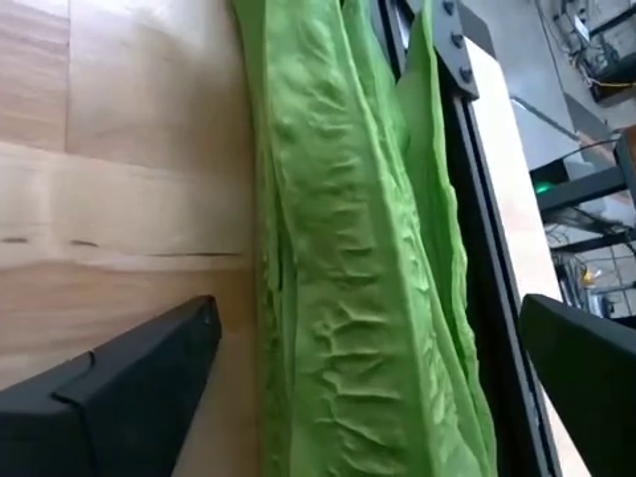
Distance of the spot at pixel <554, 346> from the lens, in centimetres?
9.0 centimetres.
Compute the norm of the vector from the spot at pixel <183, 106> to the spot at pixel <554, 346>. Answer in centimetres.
10.6 centimetres.
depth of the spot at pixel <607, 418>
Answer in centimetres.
7.6 centimetres.
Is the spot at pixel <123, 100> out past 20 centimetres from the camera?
No.
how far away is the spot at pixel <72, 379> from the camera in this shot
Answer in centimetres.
6.5 centimetres.
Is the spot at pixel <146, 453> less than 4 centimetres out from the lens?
No.
